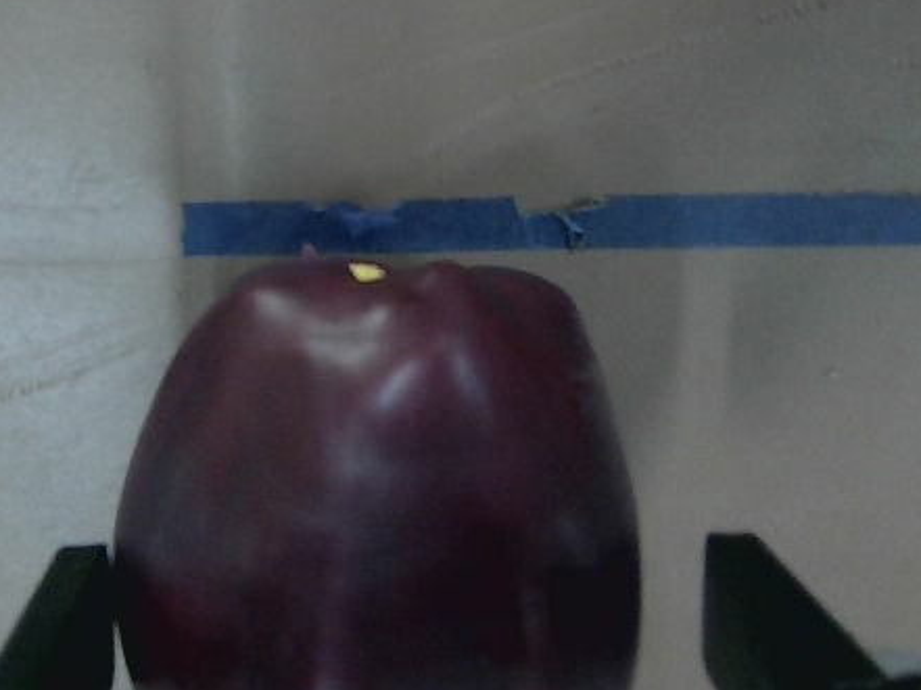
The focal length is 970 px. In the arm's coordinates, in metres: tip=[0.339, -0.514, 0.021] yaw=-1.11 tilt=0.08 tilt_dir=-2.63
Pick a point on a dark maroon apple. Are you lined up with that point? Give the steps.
Dark maroon apple: at (379, 517)
Going straight down, the gripper lands at: (401, 559)
Error right in the image ≈ -0.005 m
Error up in the image ≈ 0.017 m
Image right, in the arm's axes = (cos(yaw), sin(yaw)) = (cos(-1.11), sin(-1.11)) = (0.445, -0.896)
Image up, in the arm's axes = (-sin(yaw), cos(yaw)) = (0.896, 0.445)
Move = error right × image right + error up × image up = -0.005 × (0.445, -0.896) + 0.017 × (0.896, 0.445) = (0.013, 0.012) m
Goal = tip + move = (0.339, -0.514) + (0.013, 0.012) = (0.352, -0.502) m
Distance to move = √(0.013² + 0.012²) = 0.018 m
Lined up (within 0.02 m)? 0.018 < 0.02, so yes
